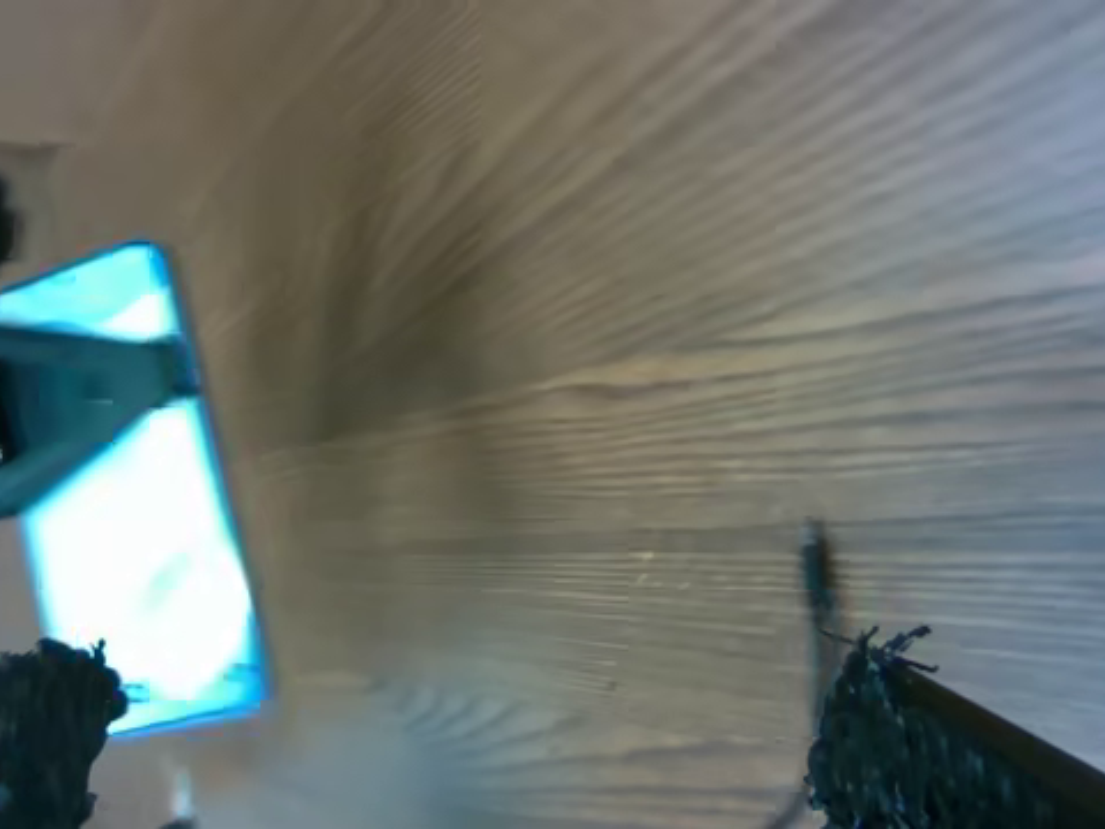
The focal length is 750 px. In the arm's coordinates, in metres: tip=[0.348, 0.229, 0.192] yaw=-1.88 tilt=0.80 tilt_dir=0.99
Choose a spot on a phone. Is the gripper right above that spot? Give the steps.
Phone: pixel (130, 528)
Where the gripper would land: (931, 419)
Gap right in the image ≈ -0.190 m
Gap up in the image ≈ -0.041 m
Image right, in the arm's axes = (cos(yaw), sin(yaw)) = (cos(-1.88), sin(-1.88)) = (-0.304, -0.953)
Image up, in the arm's axes = (-sin(yaw), cos(yaw)) = (0.953, -0.304)
Move = gap right * image right + gap up * image up = -0.190 * (-0.304, -0.953) + (-0.041) * (0.953, -0.304) = (0.019, 0.194) m
New position = tip + move = (0.348, 0.229) + (0.019, 0.194) = (0.367, 0.423) m
Distance to move = sqrt(0.019^2 + 0.194^2) = 0.195 m
Lined up (within 0.02 m)? 0.195 >= 0.02, so no
